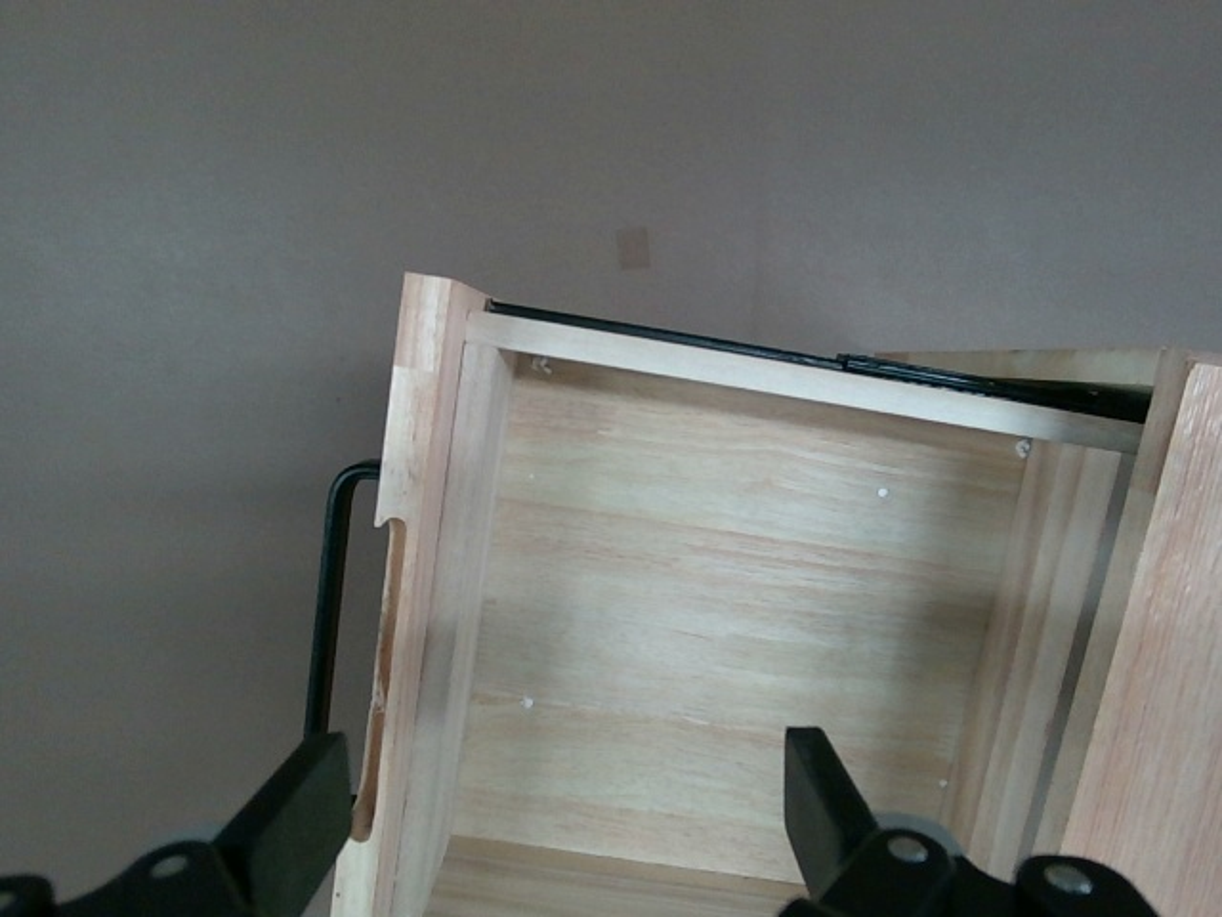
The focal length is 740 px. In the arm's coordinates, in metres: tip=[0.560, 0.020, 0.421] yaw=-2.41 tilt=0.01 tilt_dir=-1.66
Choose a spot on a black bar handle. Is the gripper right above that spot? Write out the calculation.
Black bar handle: at (331, 595)
Going straight down, the gripper lands at: (587, 503)
Offset right in the picture ~ -0.116 m
Offset up in the picture ~ -0.030 m
Picture right, in the arm's axes = (cos(yaw), sin(yaw)) = (cos(-2.41), sin(-2.41)) = (-0.744, -0.668)
Picture up, in the arm's axes = (-sin(yaw), cos(yaw)) = (0.668, -0.744)
Move = offset right * picture right + offset up * picture up = -0.116 * (-0.744, -0.668) + (-0.030) * (0.668, -0.744) = (0.066, 0.100) m
New position = tip + move = (0.560, 0.020) + (0.066, 0.100) = (0.626, 0.120) m
Distance to move = sqrt(0.066**2 + 0.100**2) = 0.120 m
Lined up (within 0.02 m)? 0.120 >= 0.02, so no
